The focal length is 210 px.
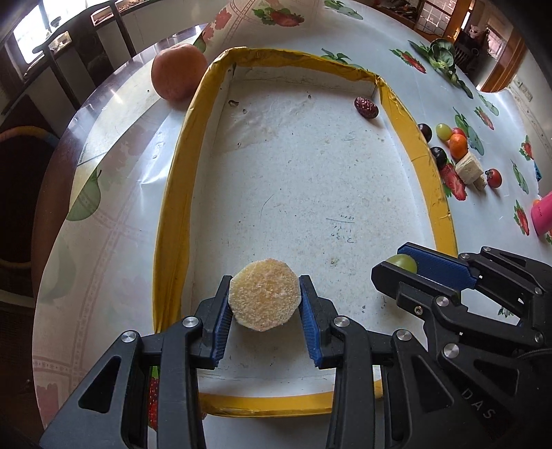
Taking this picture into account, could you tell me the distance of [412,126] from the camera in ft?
0.488

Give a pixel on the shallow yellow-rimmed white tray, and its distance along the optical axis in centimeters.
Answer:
(428, 193), 13.8 centimeters

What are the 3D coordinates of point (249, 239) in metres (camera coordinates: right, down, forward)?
(-0.011, 0.009, 0.143)

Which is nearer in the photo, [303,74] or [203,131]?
[203,131]

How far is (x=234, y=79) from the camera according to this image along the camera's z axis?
0.673ft

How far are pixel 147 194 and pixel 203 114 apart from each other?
0.266 ft

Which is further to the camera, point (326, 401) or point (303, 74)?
point (303, 74)

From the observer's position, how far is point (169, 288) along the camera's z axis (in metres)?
0.096

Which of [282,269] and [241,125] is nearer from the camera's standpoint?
[282,269]

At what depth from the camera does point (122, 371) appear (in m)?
0.045

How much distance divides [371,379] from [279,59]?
0.270 m

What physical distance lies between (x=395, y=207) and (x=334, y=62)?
180mm

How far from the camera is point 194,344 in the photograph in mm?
69

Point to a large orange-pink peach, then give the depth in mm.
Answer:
(178, 77), 170 mm

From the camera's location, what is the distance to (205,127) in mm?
151

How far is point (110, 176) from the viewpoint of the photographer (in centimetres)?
14.6

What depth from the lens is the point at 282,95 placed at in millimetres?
200

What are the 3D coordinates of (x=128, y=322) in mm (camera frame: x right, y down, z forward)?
(-102, 71, 123)

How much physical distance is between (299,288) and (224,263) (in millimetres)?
56
